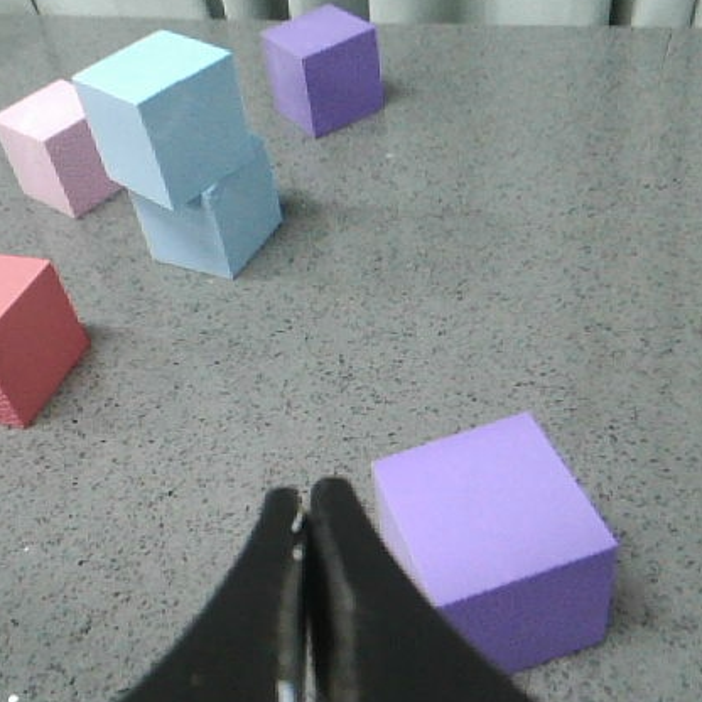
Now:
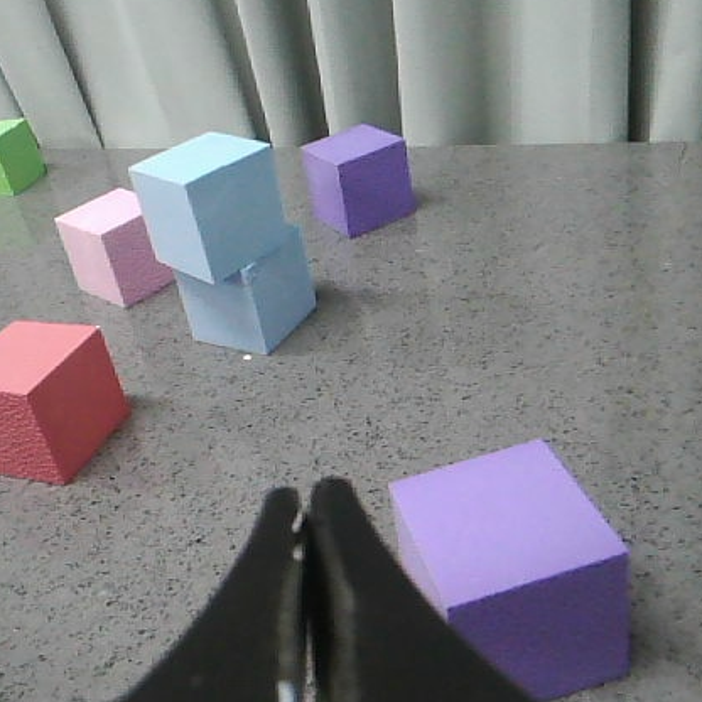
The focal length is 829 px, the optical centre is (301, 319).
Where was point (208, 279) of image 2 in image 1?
[167, 205]
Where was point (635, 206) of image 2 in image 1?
[616, 106]
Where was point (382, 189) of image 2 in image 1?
[349, 84]
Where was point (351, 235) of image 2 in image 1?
[317, 134]
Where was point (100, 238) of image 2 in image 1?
[43, 145]
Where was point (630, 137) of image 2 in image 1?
[613, 19]
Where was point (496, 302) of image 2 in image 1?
[472, 220]
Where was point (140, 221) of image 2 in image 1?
[86, 126]
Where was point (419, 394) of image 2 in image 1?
[393, 328]
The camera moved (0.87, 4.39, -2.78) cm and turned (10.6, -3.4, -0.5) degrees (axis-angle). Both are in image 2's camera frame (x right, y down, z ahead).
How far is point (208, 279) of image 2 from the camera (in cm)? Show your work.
In image 1: (167, 205)
Lens distortion: small
With the camera's turn undone = (167, 205) rotated by (-10.6, 3.4, 0.5) degrees = (218, 359)
Parallax in y = 359 - 279 = 80 px
Pixels from centre = 359 - 319 = 40 px
Depth = (focal length * move down - pixels from centre * move ahead) / parallax = (829 * 4.39 - 40 * (-2.78)) / 80 = (3639.31 - (-111.2)) / 80 = 3750.51 / 80 = 46.9 cm
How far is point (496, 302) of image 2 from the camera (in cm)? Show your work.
In image 1: (472, 220)
Lens distortion: small
With the camera's turn undone = (472, 220) rotated by (-10.6, 3.4, 0.5) degrees = (523, 375)
Parallax in y = 375 - 302 = 73 px
Pixels from centre = 375 - 319 = 56 px
Depth = (focal length * move down - pixels from centre * move ahead) / parallax = (829 * 4.39 - 56 * (-2.78)) / 73 = (3639.31 - (-155.68)) / 73 = 3794.99 / 73 = 52.0 cm
